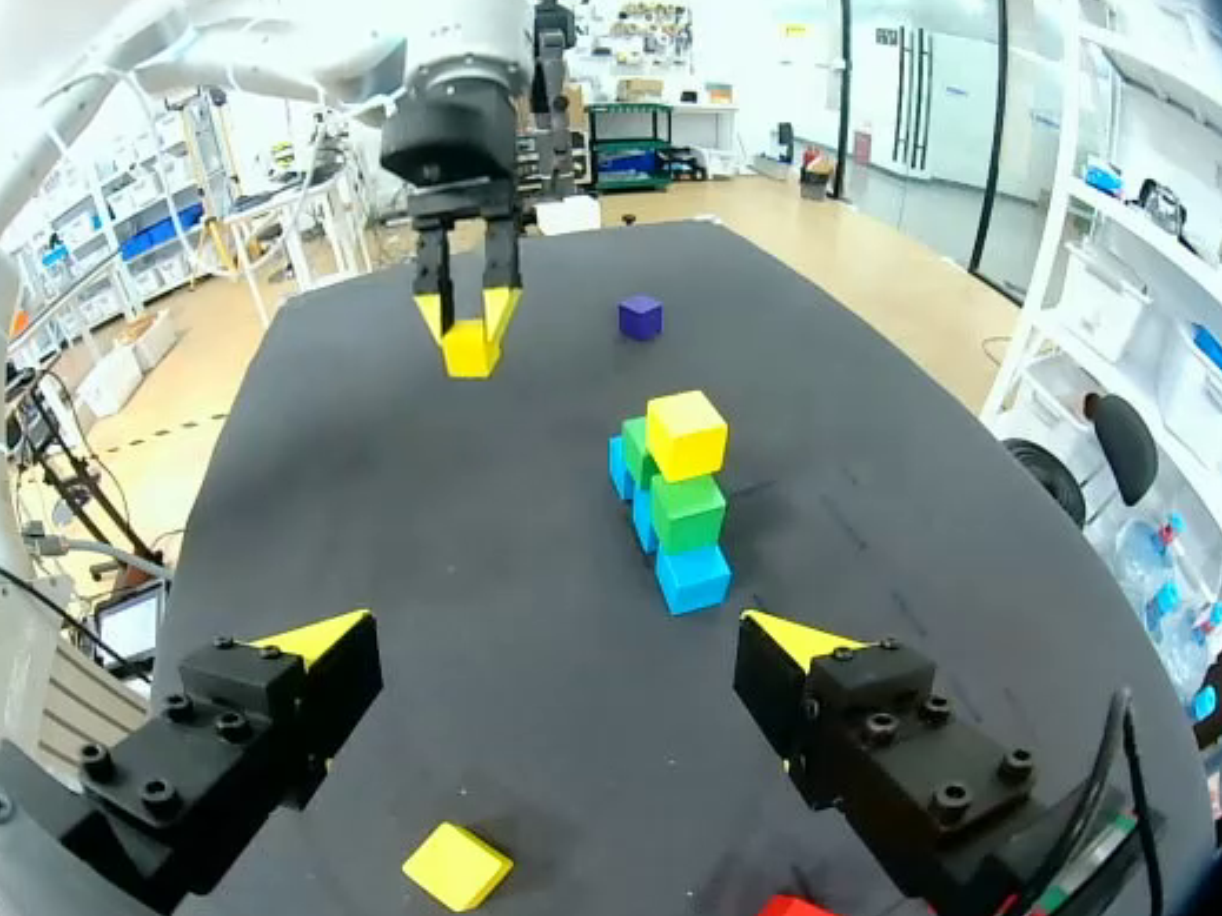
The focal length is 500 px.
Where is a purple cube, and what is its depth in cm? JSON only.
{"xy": [641, 314], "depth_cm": 43.7}
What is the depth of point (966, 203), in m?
2.496
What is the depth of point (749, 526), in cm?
29.0
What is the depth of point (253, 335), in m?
2.240
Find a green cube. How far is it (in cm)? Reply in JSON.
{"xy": [688, 509], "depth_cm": 22.9}
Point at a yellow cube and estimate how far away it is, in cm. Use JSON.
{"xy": [688, 432], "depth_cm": 22.4}
